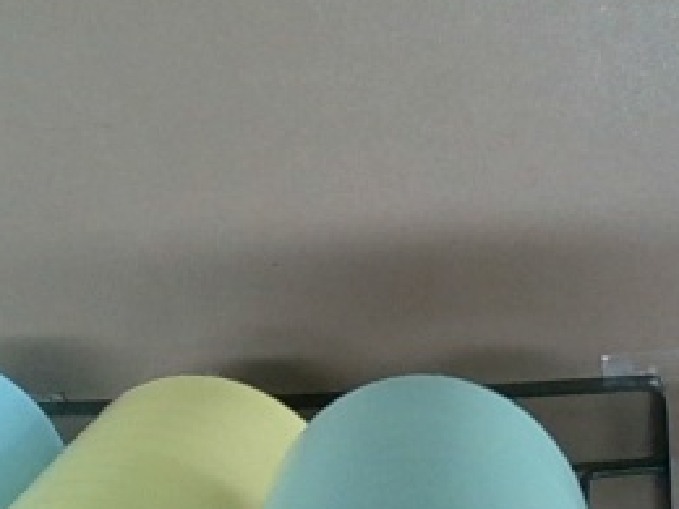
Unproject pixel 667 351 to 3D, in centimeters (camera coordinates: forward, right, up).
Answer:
(30.5, 10.2, -3.0)

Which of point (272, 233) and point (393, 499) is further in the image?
point (272, 233)

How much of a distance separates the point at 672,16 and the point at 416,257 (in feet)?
0.342

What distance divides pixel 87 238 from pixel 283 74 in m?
0.085

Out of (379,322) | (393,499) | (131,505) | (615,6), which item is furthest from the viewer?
(379,322)

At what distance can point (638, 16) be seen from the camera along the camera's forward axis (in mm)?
296

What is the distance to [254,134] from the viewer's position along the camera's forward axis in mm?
327

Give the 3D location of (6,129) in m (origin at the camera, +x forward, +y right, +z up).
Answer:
(0.346, -0.105, 0.039)

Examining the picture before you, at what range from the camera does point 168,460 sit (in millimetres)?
210

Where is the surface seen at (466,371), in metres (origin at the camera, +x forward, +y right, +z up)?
(0.321, 0.041, -0.038)

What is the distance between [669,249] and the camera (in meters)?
0.302

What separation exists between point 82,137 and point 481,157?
12.7 cm

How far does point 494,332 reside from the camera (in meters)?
0.317

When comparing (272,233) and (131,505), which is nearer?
(131,505)

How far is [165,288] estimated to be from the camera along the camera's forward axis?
34.1 cm

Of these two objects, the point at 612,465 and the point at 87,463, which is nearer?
the point at 87,463

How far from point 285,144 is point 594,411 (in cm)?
12.7

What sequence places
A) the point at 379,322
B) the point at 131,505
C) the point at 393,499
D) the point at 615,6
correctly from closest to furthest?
the point at 393,499 < the point at 131,505 < the point at 615,6 < the point at 379,322

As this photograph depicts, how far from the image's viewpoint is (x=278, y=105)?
1.064 ft

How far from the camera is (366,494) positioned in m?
0.164

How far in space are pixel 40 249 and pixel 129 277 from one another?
1.22 inches

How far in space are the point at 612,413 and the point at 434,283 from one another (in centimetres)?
7.0

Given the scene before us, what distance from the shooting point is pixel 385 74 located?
316 millimetres
